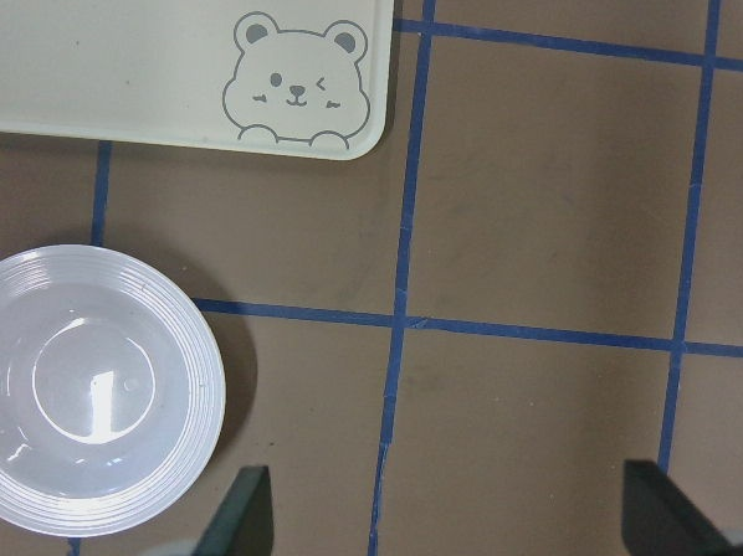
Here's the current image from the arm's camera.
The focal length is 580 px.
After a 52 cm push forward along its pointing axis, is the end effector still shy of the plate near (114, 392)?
no
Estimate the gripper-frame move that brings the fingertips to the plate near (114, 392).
You'd move 241 mm left, 75 mm down and 294 mm forward.
